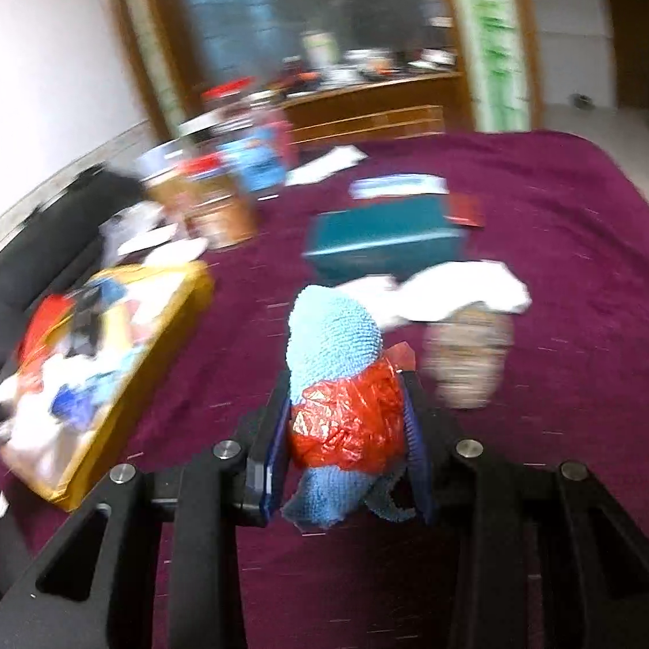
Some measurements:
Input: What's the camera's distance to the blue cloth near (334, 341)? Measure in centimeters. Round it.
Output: I'd say 10 centimeters.
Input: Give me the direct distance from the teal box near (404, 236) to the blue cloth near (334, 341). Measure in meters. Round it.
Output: About 0.24 meters, straight-line.
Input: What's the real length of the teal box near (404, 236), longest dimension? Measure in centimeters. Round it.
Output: Looks like 15 centimeters.
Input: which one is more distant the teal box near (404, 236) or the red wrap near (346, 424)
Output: The teal box is farther.
